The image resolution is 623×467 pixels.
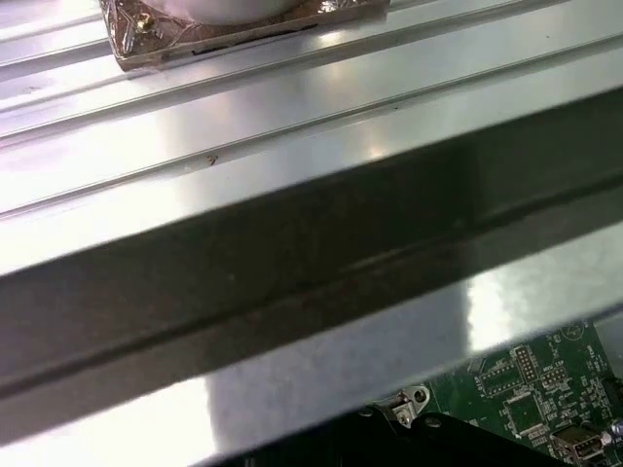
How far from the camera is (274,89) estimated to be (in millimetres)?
218

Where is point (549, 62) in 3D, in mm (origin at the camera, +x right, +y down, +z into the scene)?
(143, -106, 229)

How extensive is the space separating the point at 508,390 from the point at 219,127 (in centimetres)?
19.9

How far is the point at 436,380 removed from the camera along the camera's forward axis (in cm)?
18.0

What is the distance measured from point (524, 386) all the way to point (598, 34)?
0.703 feet

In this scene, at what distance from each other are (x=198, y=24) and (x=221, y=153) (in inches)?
2.89

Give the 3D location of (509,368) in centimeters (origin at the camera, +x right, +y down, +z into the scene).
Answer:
(9.6, 6.3, 18.4)

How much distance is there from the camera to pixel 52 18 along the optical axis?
0.21 metres

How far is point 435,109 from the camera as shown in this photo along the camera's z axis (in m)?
0.22

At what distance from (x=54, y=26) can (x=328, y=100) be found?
0.524ft

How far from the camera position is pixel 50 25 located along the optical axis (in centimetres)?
21.4

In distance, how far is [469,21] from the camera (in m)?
0.23

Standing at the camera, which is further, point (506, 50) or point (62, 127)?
point (506, 50)

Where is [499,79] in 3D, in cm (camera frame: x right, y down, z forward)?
(11.1, -9.4, 22.5)

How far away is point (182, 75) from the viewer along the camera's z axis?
214 millimetres

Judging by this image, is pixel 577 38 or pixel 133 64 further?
pixel 577 38

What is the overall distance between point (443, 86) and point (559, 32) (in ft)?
0.27

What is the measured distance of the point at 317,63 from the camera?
0.730 feet

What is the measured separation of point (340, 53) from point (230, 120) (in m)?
0.08

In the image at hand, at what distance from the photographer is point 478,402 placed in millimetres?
181

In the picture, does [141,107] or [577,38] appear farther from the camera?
[577,38]
